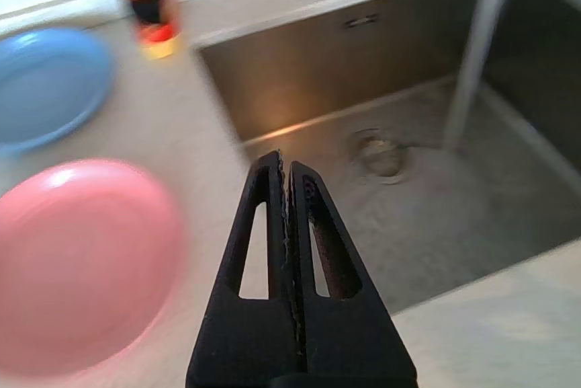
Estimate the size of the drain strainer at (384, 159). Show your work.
Actual size ≈ 9.9 cm
Edge pixels: (353, 140), (406, 172)
Size in pixels = sqrt((406 - 353)^2 + (172 - 140)^2) = 62 px
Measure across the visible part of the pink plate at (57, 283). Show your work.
Actual size ≈ 19.8 cm
Edge pixels: (16, 374), (113, 161)
Size in pixels = sqrt((113 - 16)^2 + (374 - 161)^2) = 234 px
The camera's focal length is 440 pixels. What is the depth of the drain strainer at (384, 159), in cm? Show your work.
Depth = focal length * actual size / size in pixels = 440 * 9.9 / 62 = 70.3 cm
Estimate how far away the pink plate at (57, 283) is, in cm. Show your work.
Depth = focal length * actual size / size in pixels = 440 * 19.8 / 234 = 37.2 cm
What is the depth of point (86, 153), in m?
0.476
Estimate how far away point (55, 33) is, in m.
0.565
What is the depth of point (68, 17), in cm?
59.7
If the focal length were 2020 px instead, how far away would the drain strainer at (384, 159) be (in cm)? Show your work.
Depth = focal length * actual size / size in pixels = 2020 * 9.9 / 62 = 322.5 cm
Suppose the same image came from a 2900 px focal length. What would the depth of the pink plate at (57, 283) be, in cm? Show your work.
Depth = focal length * actual size / size in pixels = 2900 * 19.8 / 234 = 245.4 cm
